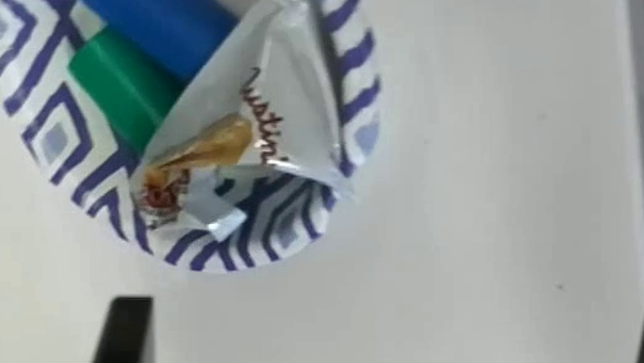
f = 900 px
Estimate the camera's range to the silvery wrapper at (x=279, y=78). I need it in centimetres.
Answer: roughly 27.8 centimeters
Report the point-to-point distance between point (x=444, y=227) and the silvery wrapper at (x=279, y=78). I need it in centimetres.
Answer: roughly 8.7 centimeters
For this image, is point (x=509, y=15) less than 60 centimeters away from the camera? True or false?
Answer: true
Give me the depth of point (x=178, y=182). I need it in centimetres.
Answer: roughly 29.6 centimeters
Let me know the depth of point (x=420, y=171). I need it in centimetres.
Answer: roughly 32.0 centimeters
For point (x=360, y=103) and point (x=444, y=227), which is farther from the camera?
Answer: point (x=444, y=227)
